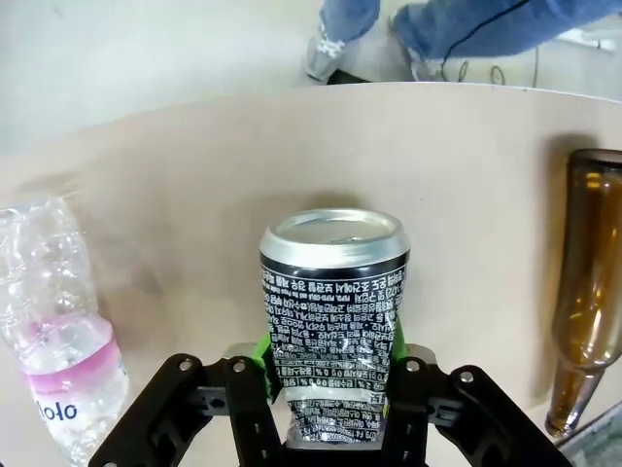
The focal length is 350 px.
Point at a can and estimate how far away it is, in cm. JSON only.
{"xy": [333, 263], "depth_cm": 9.2}
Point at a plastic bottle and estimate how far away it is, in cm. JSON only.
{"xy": [65, 347], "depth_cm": 10.4}
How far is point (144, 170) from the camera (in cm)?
12.1
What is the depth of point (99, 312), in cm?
13.3
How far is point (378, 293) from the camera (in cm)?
9.6
